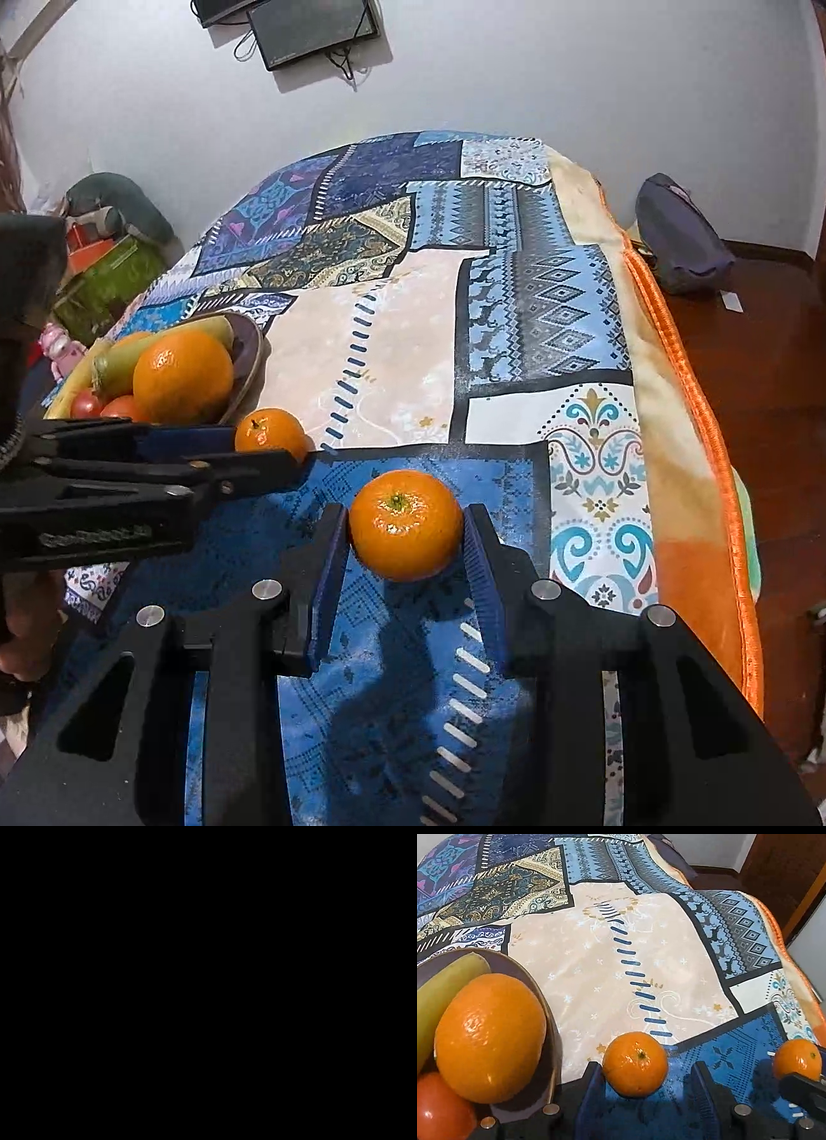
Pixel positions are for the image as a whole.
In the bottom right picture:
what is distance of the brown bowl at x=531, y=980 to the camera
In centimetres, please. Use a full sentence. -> The depth at the brown bowl at x=531, y=980 is 14 cm.
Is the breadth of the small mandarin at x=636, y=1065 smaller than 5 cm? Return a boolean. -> true
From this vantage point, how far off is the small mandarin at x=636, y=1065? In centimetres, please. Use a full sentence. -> The small mandarin at x=636, y=1065 sits 11 cm from the camera.
